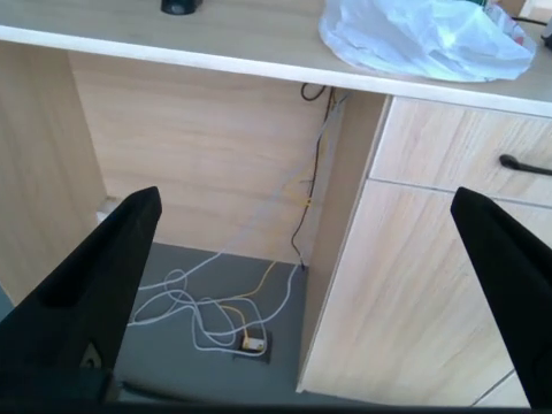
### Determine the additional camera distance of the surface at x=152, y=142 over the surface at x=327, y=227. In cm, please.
about 14.6 cm

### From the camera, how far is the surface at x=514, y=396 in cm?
about 88.9 cm

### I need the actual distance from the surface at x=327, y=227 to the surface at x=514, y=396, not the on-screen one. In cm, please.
about 61.2 cm

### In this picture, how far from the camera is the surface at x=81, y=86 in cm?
about 96.9 cm

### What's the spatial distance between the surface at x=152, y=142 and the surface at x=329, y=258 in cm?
about 60.6 cm

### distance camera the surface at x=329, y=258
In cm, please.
about 77.6 cm

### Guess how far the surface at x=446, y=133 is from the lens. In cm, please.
about 46.9 cm

